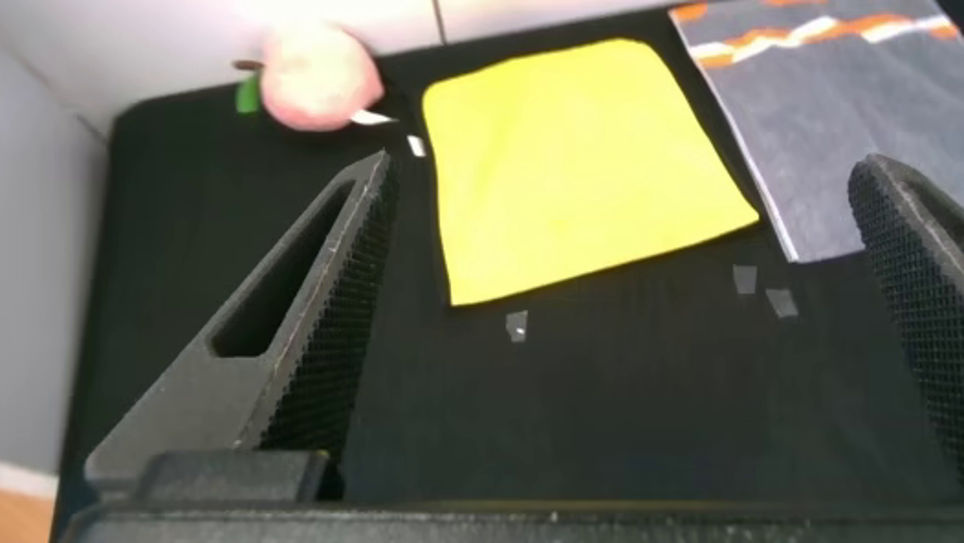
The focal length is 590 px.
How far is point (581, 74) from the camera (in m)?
0.661
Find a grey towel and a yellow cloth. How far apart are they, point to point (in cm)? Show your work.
Grey towel: at (842, 66), depth ≈ 68.9 cm
Yellow cloth: at (585, 184), depth ≈ 58.6 cm
Difference in the image plane ≈ 33.9 cm
Depth difference = 68.9 − 58.6 = 10.3 cm
Distance = √(difference in the image plane² + depth difference²) = √(33.9² + 10.3²) = 35.4 cm
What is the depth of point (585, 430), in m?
0.461
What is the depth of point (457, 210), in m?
0.569
